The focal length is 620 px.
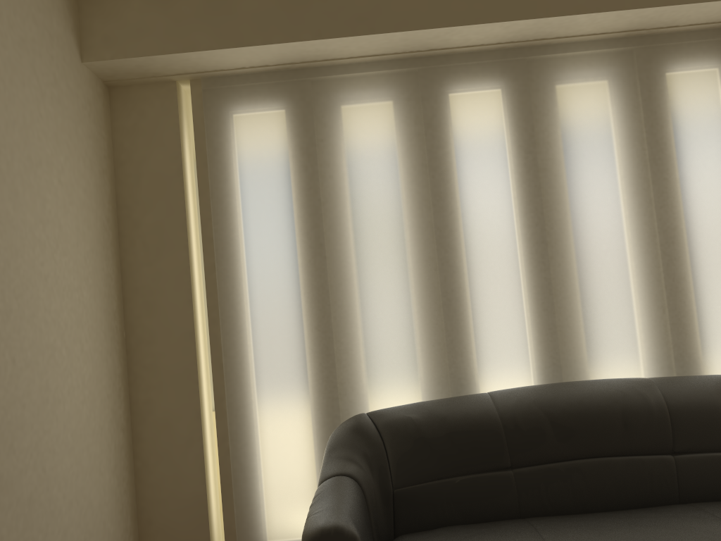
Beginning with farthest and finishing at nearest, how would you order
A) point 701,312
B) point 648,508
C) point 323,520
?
point 701,312 → point 648,508 → point 323,520

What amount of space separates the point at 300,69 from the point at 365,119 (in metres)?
0.42

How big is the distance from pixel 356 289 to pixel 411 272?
0.93ft

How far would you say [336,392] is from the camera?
306 centimetres

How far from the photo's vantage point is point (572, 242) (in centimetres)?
309

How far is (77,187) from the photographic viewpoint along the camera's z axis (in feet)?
9.00

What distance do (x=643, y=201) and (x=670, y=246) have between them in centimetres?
26

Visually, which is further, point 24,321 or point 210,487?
point 210,487

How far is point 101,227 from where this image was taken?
2.95 metres

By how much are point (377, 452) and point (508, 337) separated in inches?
34.8

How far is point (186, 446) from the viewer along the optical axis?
3073 millimetres

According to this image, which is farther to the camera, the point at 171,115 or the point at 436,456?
the point at 171,115

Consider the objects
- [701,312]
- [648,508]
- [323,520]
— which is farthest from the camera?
[701,312]

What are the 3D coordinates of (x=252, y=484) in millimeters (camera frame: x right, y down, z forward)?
(-526, 1043, 3037)

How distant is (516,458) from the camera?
2608 millimetres

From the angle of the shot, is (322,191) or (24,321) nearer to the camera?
(24,321)

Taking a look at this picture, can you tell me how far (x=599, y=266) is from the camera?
121 inches

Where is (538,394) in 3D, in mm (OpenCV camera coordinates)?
(786, 547, 2750)

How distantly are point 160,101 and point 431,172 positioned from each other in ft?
4.69

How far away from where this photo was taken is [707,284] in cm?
307

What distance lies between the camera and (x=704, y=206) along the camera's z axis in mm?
3096

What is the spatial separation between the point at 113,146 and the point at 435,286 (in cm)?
178

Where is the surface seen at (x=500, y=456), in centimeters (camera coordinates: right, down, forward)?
(59, 78, 261)
